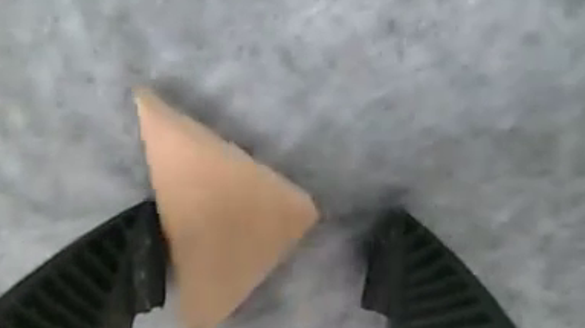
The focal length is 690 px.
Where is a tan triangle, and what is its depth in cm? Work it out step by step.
Position in the image: (232, 215)
Endpoints: (160, 215), (296, 185)
Size in pixels = √((296 - 160)² + (215 - 185)²) = 139 px
Actual size ≈ 2.3 cm
Distance from the camera = focal length × actual size / size in pixels = 690 × 2.3 / 139 = 11.4 cm
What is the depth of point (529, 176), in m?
0.115
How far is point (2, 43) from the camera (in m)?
0.104
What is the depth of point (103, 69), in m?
0.105
